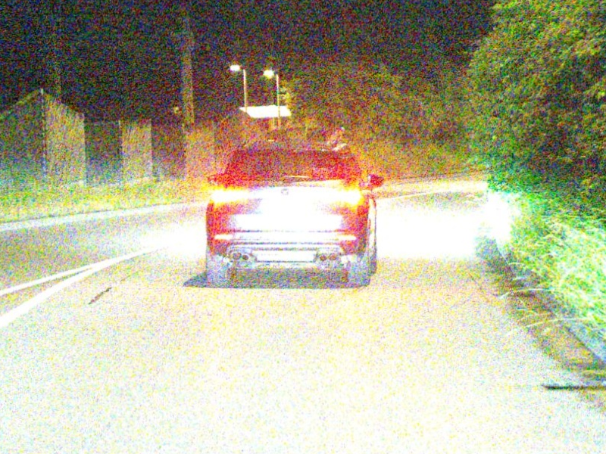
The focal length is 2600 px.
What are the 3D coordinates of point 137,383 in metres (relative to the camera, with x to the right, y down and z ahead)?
(-1.11, 1.04, 17.34)

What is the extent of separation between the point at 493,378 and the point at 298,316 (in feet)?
20.5

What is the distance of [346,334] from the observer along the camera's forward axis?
72.3 feet

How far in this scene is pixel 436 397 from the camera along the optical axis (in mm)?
16472

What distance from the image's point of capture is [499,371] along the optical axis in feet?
60.8

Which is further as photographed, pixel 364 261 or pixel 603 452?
pixel 364 261

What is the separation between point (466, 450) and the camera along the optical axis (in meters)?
13.4

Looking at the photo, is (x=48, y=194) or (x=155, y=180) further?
(x=155, y=180)

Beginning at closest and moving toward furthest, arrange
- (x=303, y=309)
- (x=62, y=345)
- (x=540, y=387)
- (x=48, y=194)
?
(x=540, y=387), (x=62, y=345), (x=303, y=309), (x=48, y=194)

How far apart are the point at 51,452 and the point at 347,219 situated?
14.0 metres

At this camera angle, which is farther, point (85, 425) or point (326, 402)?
point (326, 402)

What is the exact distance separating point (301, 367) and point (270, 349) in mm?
1736

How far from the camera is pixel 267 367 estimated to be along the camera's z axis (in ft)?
61.5

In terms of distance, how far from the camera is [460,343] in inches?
819

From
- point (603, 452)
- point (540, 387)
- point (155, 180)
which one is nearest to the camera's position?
point (603, 452)

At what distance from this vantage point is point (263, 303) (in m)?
25.9

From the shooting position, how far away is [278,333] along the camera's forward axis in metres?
22.1

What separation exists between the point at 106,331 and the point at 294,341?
181cm

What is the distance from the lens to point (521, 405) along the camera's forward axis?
52.4ft

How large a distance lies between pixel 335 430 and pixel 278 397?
188 centimetres

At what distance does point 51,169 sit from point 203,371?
120 ft

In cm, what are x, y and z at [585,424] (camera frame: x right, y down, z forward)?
(161, 112, 1485)

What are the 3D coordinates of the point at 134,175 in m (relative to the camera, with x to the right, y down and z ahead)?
(-4.08, -1.23, 62.73)
